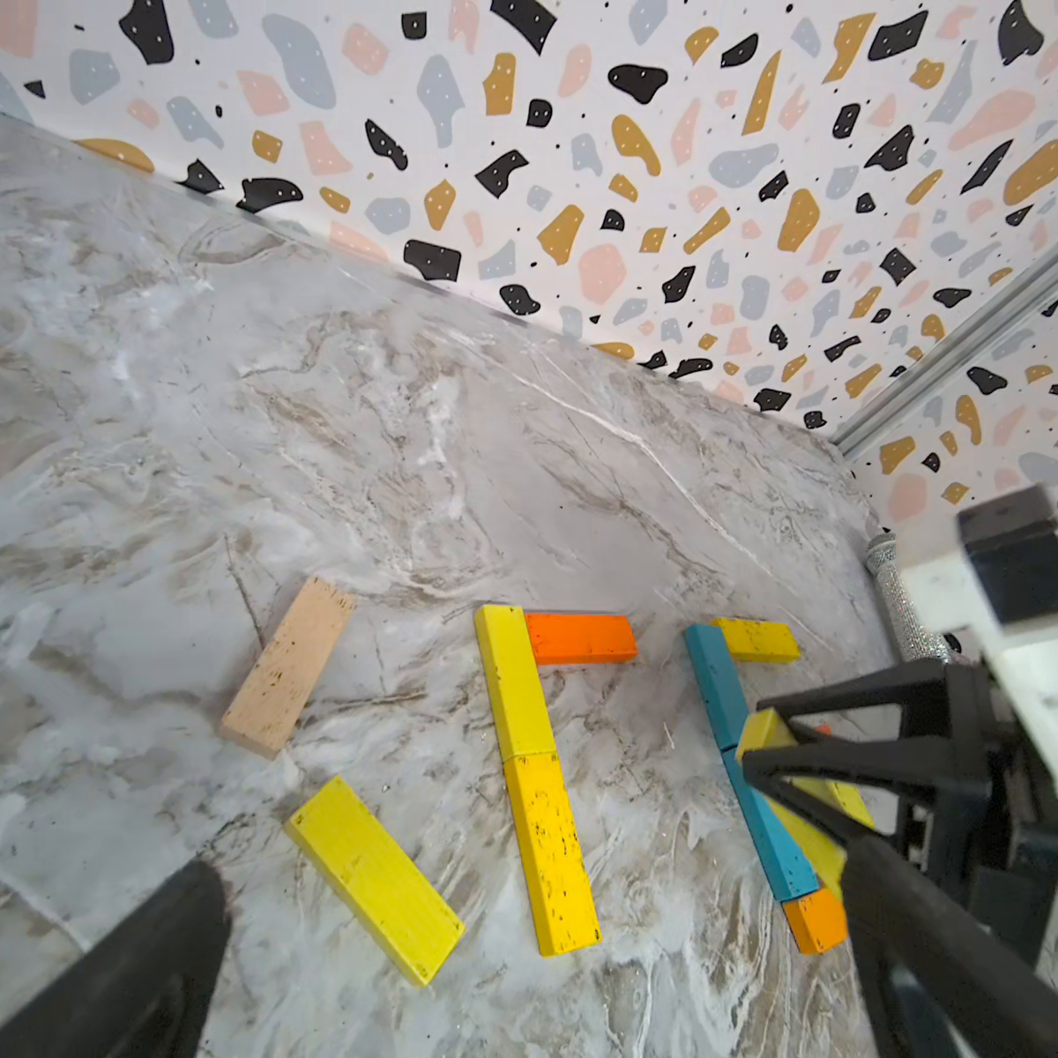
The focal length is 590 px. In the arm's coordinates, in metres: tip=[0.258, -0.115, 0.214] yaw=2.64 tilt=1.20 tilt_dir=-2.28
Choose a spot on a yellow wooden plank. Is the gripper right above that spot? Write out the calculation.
Yellow wooden plank: pixel (560, 887)
Going straight down, the gripper lands at: (261, 993)
Gap right in the image ≈ 0.132 m
Gap up in the image ≈ 0.045 m
Image right, in the arm's axes = (cos(yaw), sin(yaw)) = (cos(2.64), sin(2.64)) = (-0.877, 0.481)
Image up, in the arm's axes = (-sin(yaw), cos(yaw)) = (-0.481, -0.877)
Move = gap right × image right + gap up × image up = 0.132 × (-0.877, 0.481) + 0.045 × (-0.481, -0.877) = (-0.137, 0.024) m
Goal = tip + move = (0.258, -0.115) + (-0.137, 0.024) = (0.121, -0.091) m
Distance to move = √((-0.137)² + 0.024²) = 0.139 m
Lined up (within 0.02 m)? 0.139 ≥ 0.02, so no
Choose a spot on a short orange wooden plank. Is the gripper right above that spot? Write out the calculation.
Short orange wooden plank: pixel (571, 637)
Going straight down, the gripper lands at: (261, 993)
Gap right in the image ≈ 0.146 m
Gap up in the image ≈ 0.185 m
Image right, in the arm's axes = (cos(yaw), sin(yaw)) = (cos(2.64), sin(2.64)) = (-0.877, 0.481)
Image up, in the arm's axes = (-sin(yaw), cos(yaw)) = (-0.481, -0.877)
Move = gap right × image right + gap up × image up = 0.146 × (-0.877, 0.481) + 0.185 × (-0.481, -0.877) = (-0.217, -0.092) m
Goal = tip + move = (0.258, -0.115) + (-0.217, -0.092) = (0.041, -0.207) m
Distance to move = √((-0.217)² + (-0.092)²) = 0.236 m
Lined up (within 0.02 m)? 0.236 ≥ 0.02, so no
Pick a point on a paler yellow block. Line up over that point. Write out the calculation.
Paler yellow block: pixel (413, 923)
Going straight down, the gripper lands at: (261, 993)
Gap right in the image ≈ 0.056 m
Gap up in the image ≈ 0.025 m
Image right, in the arm's axes = (cos(yaw), sin(yaw)) = (cos(2.64), sin(2.64)) = (-0.877, 0.481)
Image up, in the arm's axes = (-sin(yaw), cos(yaw)) = (-0.481, -0.877)
Move = gap right × image right + gap up × image up = 0.056 × (-0.877, 0.481) + 0.025 × (-0.481, -0.877) = (-0.061, 0.005) m
Goal = tip + move = (0.258, -0.115) + (-0.061, 0.005) = (0.197, -0.110) m
Distance to move = √((-0.061)² + 0.005²) = 0.061 m
Lined up before the move (within 0.02 m)? 0.061 ≥ 0.02, so no
